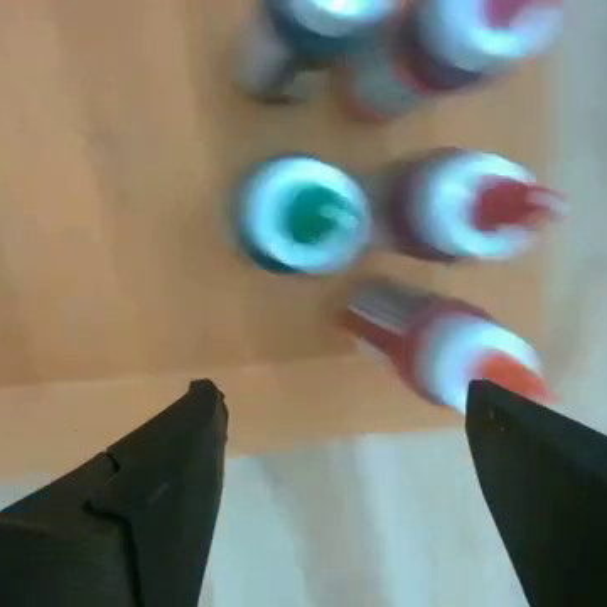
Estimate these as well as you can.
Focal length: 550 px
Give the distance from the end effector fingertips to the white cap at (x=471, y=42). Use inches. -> 3.8
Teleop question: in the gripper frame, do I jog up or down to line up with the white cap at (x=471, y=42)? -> up
